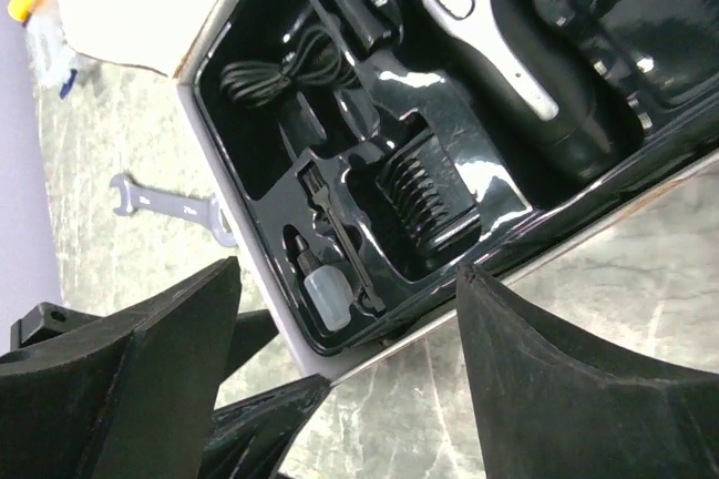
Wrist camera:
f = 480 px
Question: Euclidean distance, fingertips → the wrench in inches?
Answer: 11.1

